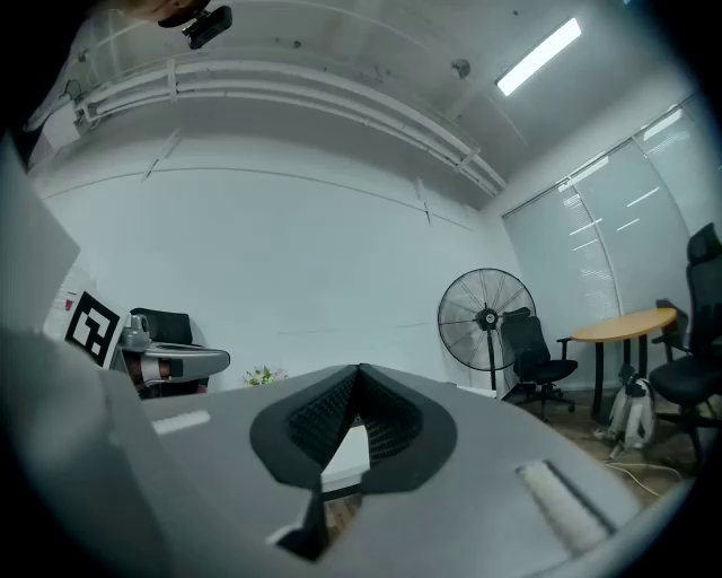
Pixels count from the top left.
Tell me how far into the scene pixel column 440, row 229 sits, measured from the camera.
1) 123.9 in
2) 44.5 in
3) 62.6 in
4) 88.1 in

3) 62.6 in

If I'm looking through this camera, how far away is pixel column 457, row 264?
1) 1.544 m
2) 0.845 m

1) 1.544 m

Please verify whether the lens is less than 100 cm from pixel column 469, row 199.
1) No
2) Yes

1) No

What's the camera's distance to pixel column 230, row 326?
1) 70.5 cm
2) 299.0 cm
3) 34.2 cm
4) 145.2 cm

1) 70.5 cm

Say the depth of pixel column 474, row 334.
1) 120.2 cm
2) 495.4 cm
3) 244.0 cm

1) 120.2 cm

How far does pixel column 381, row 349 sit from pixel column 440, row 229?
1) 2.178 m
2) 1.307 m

2) 1.307 m

